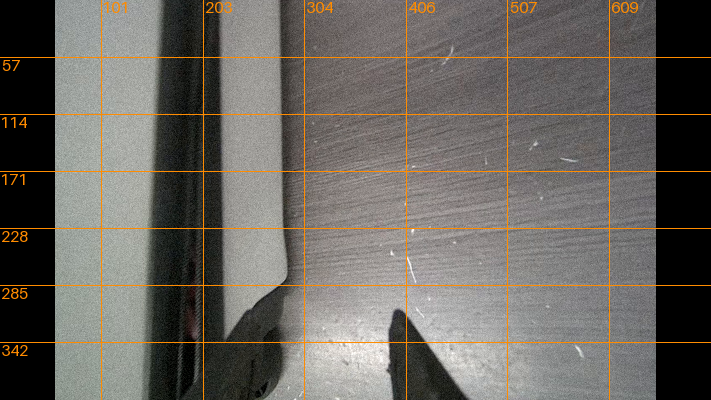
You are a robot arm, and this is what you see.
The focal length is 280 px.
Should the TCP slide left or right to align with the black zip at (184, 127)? left
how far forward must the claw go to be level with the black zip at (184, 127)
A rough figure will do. ~6 centimeters
